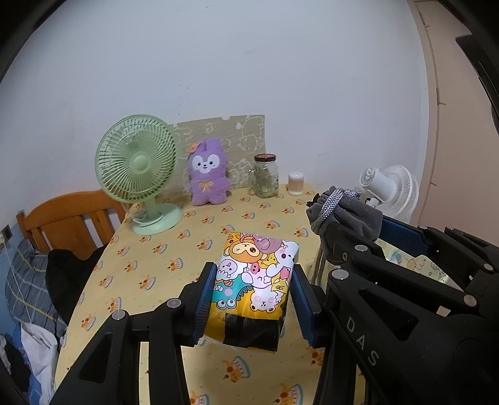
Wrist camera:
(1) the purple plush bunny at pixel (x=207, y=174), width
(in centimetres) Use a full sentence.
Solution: The real-world width of the purple plush bunny at pixel (x=207, y=174) is close to 12.2 centimetres.
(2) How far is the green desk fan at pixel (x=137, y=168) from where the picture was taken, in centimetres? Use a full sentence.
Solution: The camera sees the green desk fan at pixel (x=137, y=168) at a depth of 36.4 centimetres.
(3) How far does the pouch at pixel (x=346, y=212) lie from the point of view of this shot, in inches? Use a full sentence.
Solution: The camera sees the pouch at pixel (x=346, y=212) at a depth of 5.1 inches.
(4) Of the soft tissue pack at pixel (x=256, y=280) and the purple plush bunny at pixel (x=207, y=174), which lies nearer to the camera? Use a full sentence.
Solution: Out of the soft tissue pack at pixel (x=256, y=280) and the purple plush bunny at pixel (x=207, y=174), closest to the camera is the soft tissue pack.
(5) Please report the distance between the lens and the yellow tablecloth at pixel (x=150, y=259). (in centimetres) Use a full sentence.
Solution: Seen from the camera, the yellow tablecloth at pixel (x=150, y=259) lies at a depth of 40.1 centimetres.
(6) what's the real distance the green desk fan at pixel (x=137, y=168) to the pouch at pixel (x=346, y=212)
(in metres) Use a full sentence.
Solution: The straight-line distance between the green desk fan at pixel (x=137, y=168) and the pouch at pixel (x=346, y=212) is 0.413 metres.
